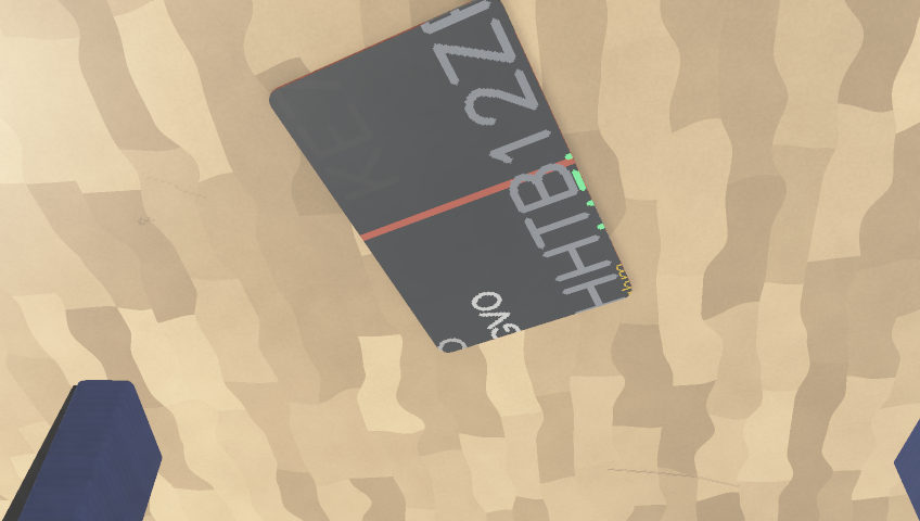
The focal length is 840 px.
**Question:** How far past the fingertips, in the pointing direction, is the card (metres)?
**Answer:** 0.082 m more.

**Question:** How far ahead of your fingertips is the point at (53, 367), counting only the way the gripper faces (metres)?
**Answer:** Estimated 0.083 m.

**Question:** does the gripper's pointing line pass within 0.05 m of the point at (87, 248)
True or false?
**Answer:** false

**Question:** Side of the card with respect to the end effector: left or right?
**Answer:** Left!

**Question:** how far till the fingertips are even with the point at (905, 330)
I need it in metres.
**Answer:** 0.078 m forward.

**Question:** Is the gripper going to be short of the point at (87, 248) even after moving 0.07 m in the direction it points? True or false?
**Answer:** true

